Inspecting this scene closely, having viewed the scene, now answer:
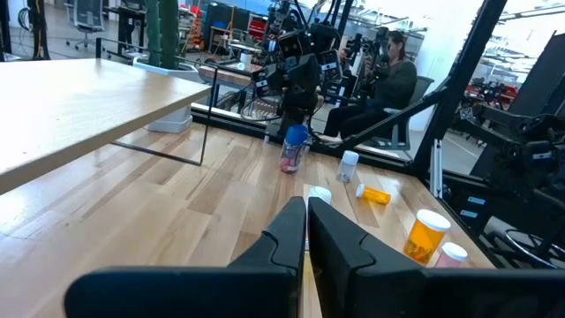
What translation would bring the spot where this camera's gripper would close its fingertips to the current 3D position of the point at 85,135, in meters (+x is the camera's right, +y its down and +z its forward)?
(-0.153, -0.038, 0.095)

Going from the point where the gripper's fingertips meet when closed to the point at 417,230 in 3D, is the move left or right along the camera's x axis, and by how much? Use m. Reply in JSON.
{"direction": "right", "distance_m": 0.183}

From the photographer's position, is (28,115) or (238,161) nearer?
(28,115)

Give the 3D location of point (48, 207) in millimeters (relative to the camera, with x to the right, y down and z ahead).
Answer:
(-280, 54, 335)

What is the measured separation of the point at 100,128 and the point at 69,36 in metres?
5.723

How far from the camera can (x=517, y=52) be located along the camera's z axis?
3511mm

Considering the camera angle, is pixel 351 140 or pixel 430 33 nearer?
pixel 351 140

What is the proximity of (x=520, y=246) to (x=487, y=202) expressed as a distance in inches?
73.59

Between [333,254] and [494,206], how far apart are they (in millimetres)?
902

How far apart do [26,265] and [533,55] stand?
15.427 ft

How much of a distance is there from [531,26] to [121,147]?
463.0 centimetres

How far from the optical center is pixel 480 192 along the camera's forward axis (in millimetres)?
764

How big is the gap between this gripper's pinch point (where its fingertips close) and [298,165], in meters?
0.499

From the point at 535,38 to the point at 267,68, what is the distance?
4.293m

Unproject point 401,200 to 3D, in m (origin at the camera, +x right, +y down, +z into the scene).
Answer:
(0.246, 0.083, 0.600)

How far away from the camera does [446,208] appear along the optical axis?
0.624 m

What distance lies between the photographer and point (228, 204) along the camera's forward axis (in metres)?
0.435

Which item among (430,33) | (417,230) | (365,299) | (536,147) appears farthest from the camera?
(430,33)

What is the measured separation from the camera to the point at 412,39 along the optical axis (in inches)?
138.45

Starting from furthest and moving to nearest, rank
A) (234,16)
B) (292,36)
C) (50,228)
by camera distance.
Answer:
(234,16) → (292,36) → (50,228)

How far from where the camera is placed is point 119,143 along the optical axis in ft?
1.714

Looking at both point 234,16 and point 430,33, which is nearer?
point 430,33

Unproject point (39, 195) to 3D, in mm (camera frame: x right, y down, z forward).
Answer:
(-303, 42, 350)

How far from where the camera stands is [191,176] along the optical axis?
485mm

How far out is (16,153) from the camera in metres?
0.164

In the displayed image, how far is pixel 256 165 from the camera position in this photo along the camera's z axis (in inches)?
23.11

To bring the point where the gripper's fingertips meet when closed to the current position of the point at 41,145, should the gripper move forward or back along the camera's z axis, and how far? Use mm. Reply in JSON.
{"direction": "forward", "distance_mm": 68}
